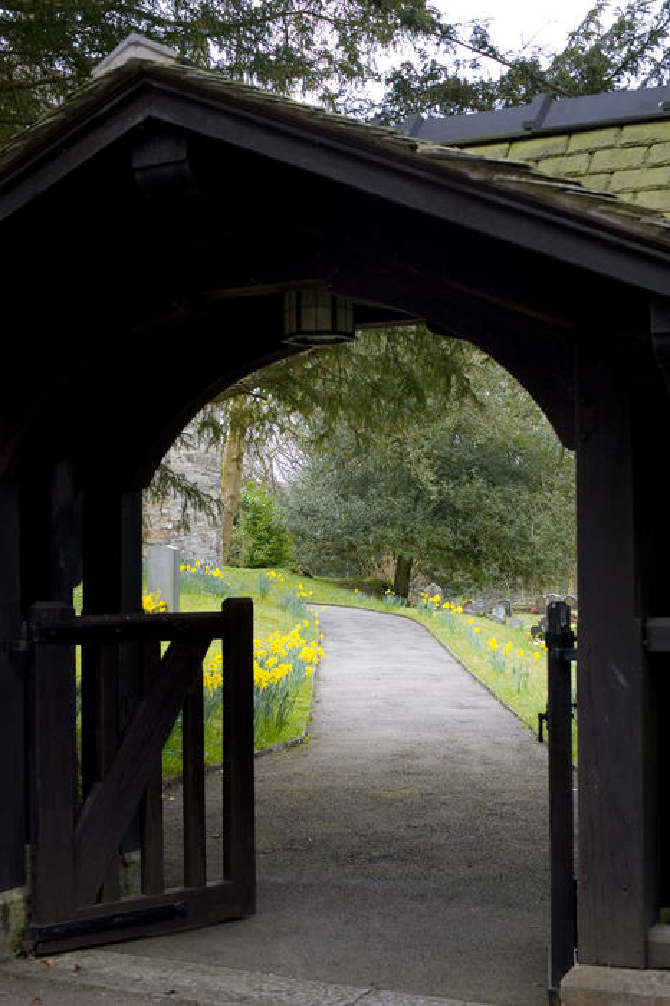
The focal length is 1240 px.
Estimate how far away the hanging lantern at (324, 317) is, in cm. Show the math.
Edge pixels: (283, 317), (354, 317)
Actual size ≈ 30.0 cm
Size in pixels = 354 - 283 = 71 px
Distance from the camera = focal length * actual size / size in pixels = 1240 * 30.0 / 71 = 523.9 cm
